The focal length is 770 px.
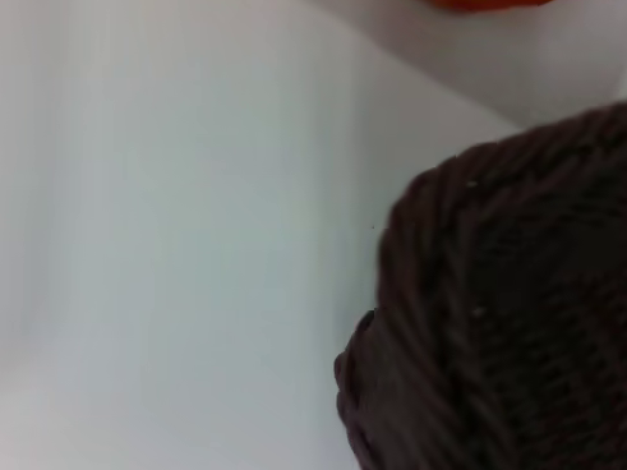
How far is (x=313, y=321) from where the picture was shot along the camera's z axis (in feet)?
0.898

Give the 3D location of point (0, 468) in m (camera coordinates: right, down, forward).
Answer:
(-0.096, 0.072, 0.241)

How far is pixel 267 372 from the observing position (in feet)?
0.874

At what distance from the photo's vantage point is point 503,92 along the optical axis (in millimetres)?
311

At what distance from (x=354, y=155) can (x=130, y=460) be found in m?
0.132

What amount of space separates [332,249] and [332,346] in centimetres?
3.5

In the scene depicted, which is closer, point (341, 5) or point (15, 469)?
point (15, 469)

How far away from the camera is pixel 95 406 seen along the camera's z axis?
25.1 cm

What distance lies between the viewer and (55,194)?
26.1cm

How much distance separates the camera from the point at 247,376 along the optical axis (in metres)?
0.265

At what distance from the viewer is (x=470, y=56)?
31.1 cm

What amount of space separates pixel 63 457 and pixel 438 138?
0.175 meters

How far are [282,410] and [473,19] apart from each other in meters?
0.173

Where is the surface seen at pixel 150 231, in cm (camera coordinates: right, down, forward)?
(-5.7, -0.1, 26.7)

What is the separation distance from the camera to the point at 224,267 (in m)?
0.270

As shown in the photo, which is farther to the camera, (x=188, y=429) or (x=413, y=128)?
(x=413, y=128)

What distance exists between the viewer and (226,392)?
0.262m

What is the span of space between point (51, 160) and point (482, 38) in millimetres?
174

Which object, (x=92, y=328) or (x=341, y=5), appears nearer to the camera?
(x=92, y=328)

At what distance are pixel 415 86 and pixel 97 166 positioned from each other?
12.5cm

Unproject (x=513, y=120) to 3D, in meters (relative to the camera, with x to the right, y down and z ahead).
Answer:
(0.080, -0.046, 0.310)
